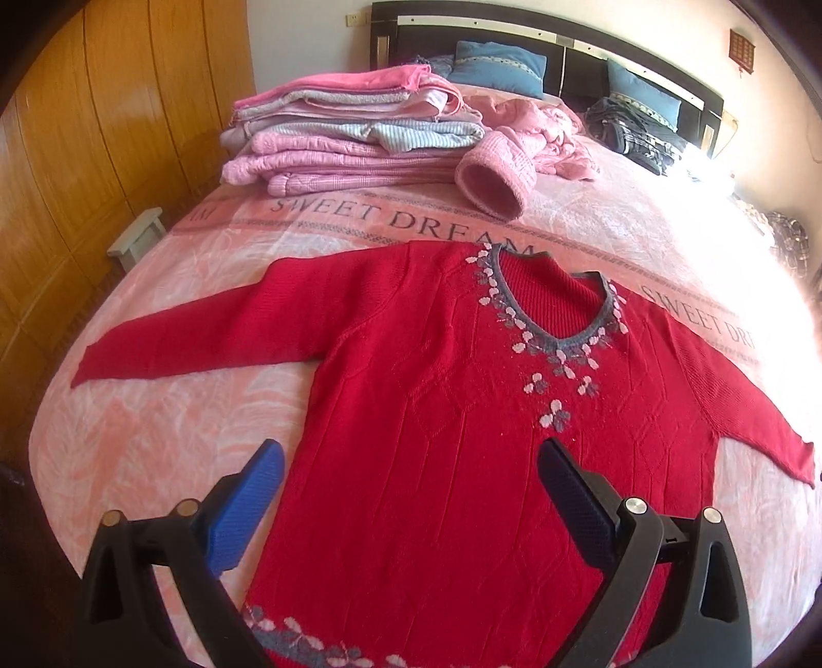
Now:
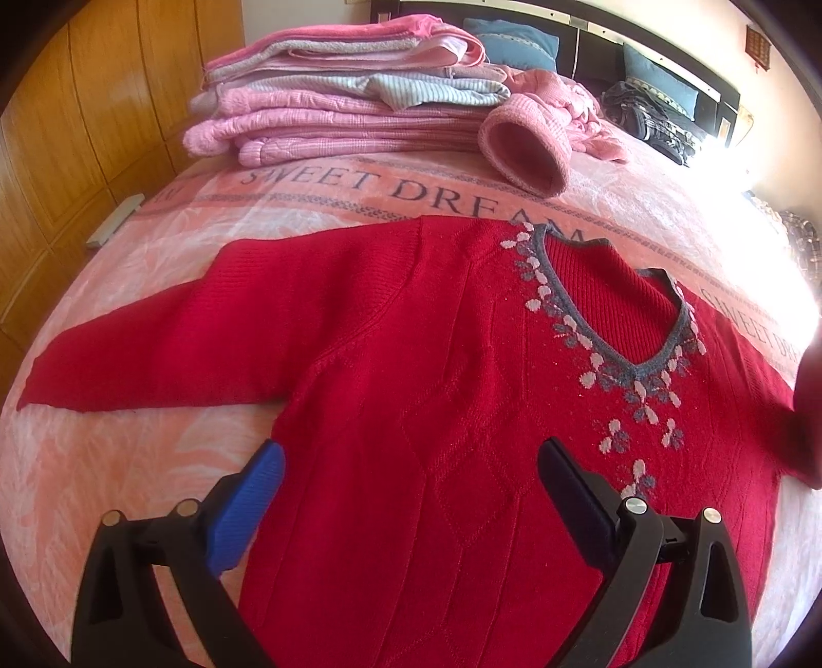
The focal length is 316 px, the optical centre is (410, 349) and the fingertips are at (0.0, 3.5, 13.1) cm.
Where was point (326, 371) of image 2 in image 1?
[348, 340]
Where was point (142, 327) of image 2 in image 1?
[209, 317]
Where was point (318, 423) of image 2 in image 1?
[343, 369]
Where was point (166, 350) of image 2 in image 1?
[235, 331]
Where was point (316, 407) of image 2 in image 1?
[341, 363]
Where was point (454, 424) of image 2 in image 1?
[425, 370]
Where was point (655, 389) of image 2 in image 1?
[575, 356]
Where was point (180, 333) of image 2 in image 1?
[245, 319]
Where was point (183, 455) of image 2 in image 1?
[250, 395]
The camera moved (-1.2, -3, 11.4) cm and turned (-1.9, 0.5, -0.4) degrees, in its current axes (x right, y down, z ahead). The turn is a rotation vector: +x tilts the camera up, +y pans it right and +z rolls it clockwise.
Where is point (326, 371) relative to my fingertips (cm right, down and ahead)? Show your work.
Same point in image 1: (348, 340)
Lens distortion: small
Corrected for the turn = (348, 340) rotated by (1.9, -0.5, 0.4) degrees = (345, 329)
Shift in y = 329 - 371 = -42 px
Pixels from centre = 329 - 349 = -20 px
Depth = (focal length × move down - pixels from centre × move ahead) / shift = (316 × (-3) - (-20) × 11.4) / (-42) = (-948 - (-228)) / (-42) = -720 / (-42) = 17.1 cm
Right of the camera ≈ -4.7 cm
Down from the camera ≈ 1.2 cm
Offset = (right, down, depth) - fingertips = (-4.7, 1.2, 17.1) - (0.0, 3.5, 13.1) = (-4.7, -2.3, 4.0) cm
Between the fingers? no
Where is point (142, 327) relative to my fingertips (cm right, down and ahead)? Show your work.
Same point in image 1: (209, 317)
Lens distortion: too large to triangulate
Estimated depth ≈ 18.4 cm
Right of the camera ≈ -21.4 cm
Down from the camera ≈ -1.8 cm
Offset = (right, down, depth) - fingertips = (-21.4, -1.8, 18.4) - (0.0, 3.5, 13.1) = (-21.4, -5.3, 5.3) cm
Between the fingers? no
